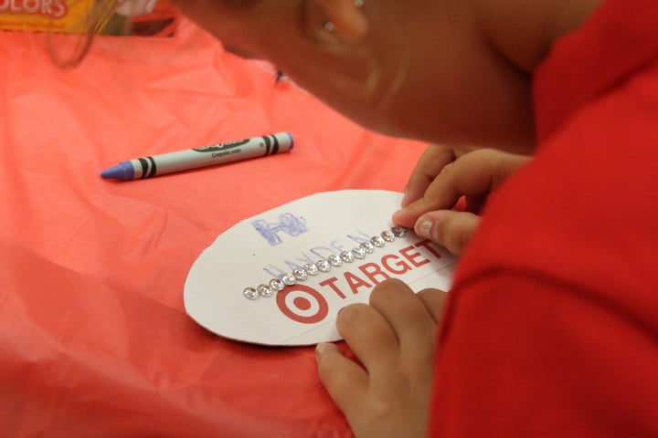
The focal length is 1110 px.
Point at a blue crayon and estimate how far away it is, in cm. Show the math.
Location: (199, 158)
Edges: (100, 174), (292, 141)
Span in pixels = sqrt((292 - 100)^2 + (174 - 141)^2) = 195 px
True span: about 9.0 cm
Distance = focal length * true span / span in pixels = 1110 * 9.0 / 195 = 51.2 cm
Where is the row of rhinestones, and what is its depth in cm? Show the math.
Location: (324, 265)
Edges: (246, 296), (407, 230)
Span in pixels = sqrt((407 - 246)^2 + (296 - 230)^2) = 174 px
True span: about 6.9 cm
Distance = focal length * true span / span in pixels = 1110 * 6.9 / 174 = 44.0 cm
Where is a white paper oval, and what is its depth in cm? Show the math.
Location: (299, 248)
Edges: (185, 301), (445, 250)
Span in pixels = sqrt((445 - 185)^2 + (301 - 250)^2) = 265 px
True span: about 10.6 cm
Distance = focal length * true span / span in pixels = 1110 * 10.6 / 265 = 44.4 cm
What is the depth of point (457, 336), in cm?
31.8
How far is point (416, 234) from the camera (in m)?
0.470
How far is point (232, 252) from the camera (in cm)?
44.7
